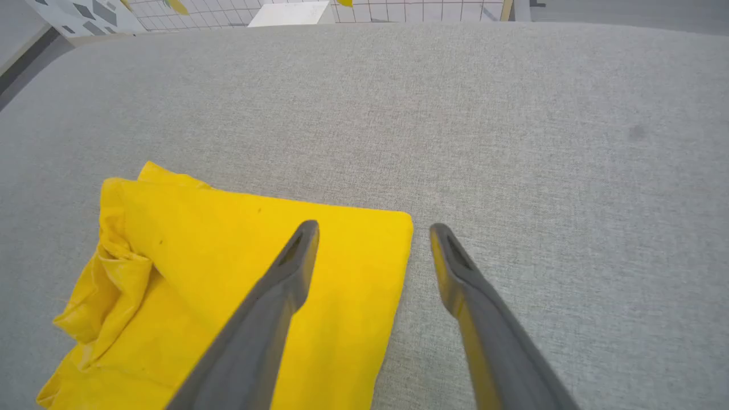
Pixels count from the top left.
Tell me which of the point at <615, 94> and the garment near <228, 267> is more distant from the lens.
the point at <615, 94>
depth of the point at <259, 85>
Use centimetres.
28.6 centimetres
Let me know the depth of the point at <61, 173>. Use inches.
11.1 inches
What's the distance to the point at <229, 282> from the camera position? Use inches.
6.7 inches
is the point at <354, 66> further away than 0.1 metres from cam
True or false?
true
